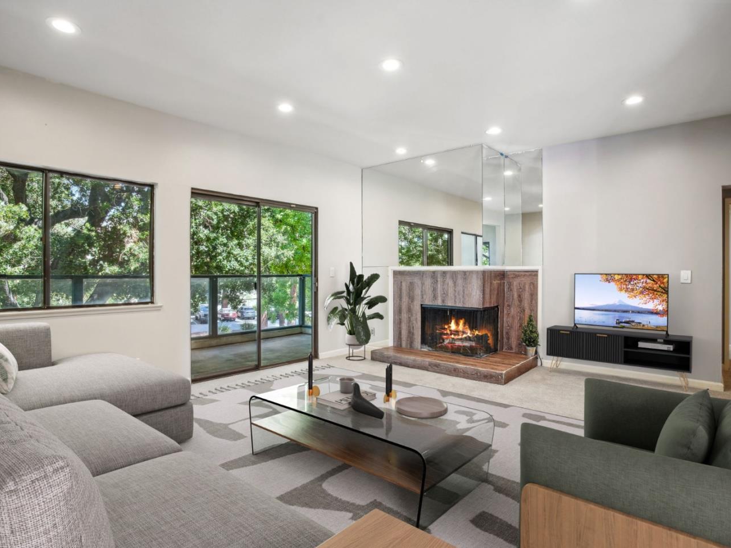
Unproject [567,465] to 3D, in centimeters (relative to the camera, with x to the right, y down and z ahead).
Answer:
(62, 59, 130)

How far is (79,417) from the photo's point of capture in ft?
6.76

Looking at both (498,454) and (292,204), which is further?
(292,204)

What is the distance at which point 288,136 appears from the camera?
16.1ft

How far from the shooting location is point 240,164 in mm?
4806

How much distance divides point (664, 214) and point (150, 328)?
214 inches

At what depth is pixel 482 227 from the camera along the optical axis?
16.5ft

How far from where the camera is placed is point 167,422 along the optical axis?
8.93 feet

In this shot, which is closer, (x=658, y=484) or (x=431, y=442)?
(x=658, y=484)

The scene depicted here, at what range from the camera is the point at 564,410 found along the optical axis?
3566 mm

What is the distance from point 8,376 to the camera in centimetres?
241

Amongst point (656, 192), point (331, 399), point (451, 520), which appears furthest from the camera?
point (656, 192)

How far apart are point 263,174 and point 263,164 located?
0.11 metres

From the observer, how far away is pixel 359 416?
7.76 feet

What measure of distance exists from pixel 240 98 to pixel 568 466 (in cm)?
377

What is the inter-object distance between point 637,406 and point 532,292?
11.6 ft

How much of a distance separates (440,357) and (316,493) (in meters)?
3.25

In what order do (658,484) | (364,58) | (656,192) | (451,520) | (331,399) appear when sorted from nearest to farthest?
(658,484), (451,520), (331,399), (364,58), (656,192)

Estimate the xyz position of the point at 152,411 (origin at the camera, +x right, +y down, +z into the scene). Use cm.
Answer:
(-136, 88, 269)

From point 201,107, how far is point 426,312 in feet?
11.9

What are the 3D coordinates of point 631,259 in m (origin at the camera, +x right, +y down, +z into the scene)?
(2.97, -0.16, 4.72)

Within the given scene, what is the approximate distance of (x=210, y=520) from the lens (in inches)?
49.3
